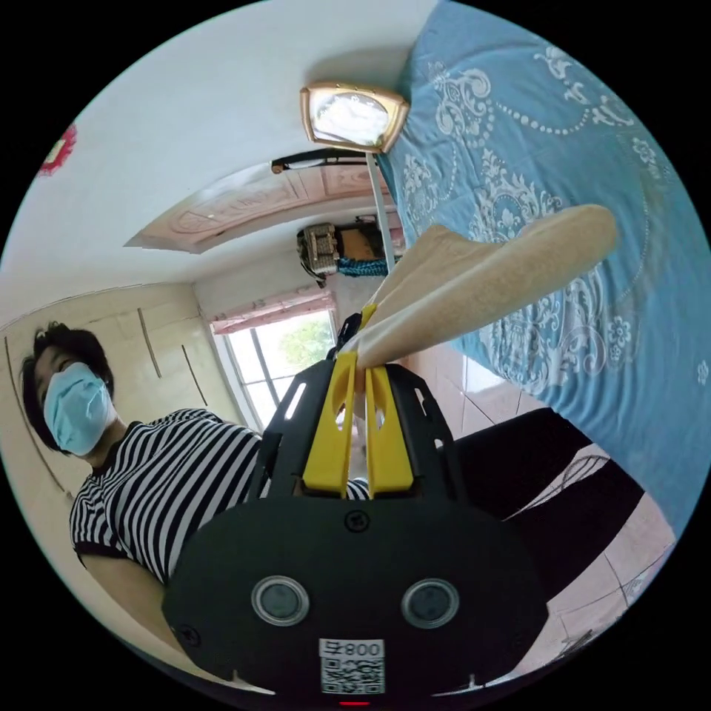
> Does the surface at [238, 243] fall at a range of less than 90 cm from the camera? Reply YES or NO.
NO
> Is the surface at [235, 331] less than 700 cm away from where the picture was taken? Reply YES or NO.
YES
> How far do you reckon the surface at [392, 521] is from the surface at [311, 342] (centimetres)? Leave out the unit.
368
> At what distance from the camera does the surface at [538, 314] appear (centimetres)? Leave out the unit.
32
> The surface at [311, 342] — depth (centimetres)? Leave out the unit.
360
